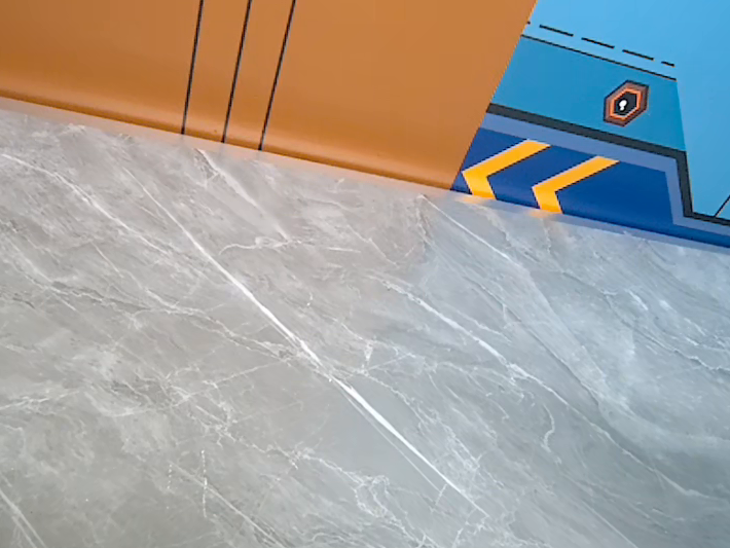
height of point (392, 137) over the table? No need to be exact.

2 cm

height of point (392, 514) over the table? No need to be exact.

0 cm

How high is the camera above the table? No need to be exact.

36 cm

